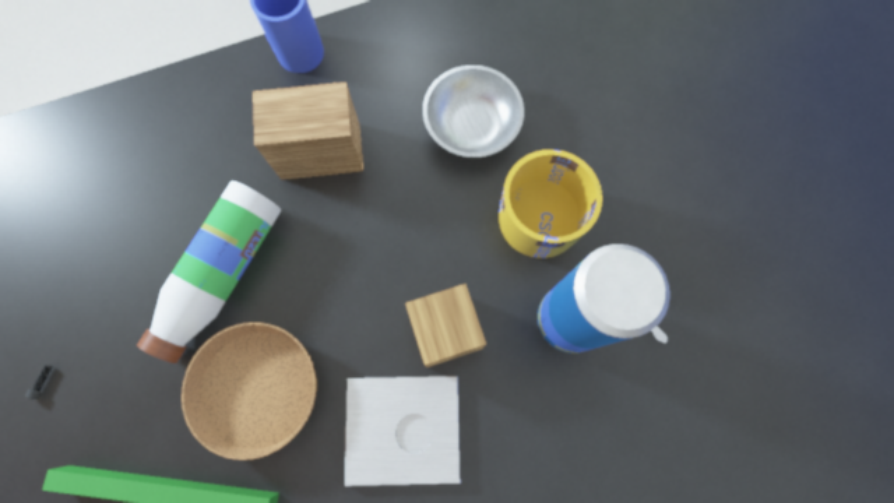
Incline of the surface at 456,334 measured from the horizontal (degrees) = 0
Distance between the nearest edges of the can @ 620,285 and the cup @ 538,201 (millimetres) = 24
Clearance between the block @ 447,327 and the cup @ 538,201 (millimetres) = 55
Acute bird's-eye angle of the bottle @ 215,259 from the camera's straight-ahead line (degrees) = 26
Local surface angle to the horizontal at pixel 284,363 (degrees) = 0
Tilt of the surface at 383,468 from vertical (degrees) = 90
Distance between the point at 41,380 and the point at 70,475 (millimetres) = 80
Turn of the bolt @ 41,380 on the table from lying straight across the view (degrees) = 70
